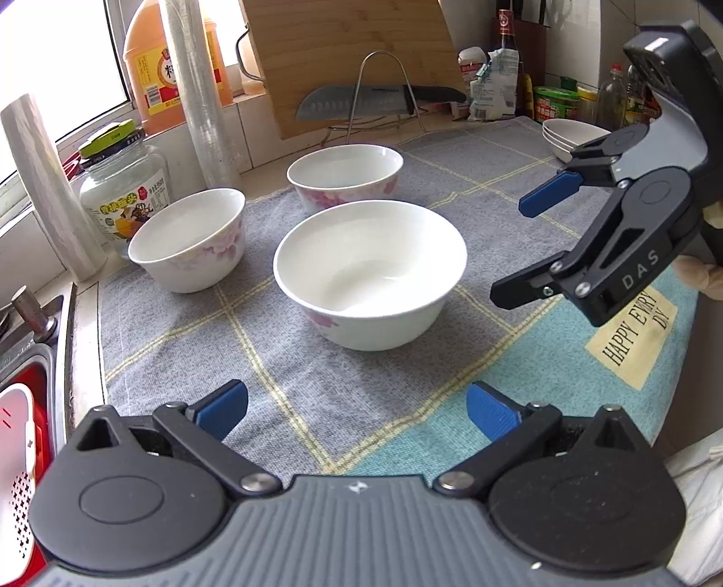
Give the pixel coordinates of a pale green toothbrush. I can't tell, because I don't see any pale green toothbrush.
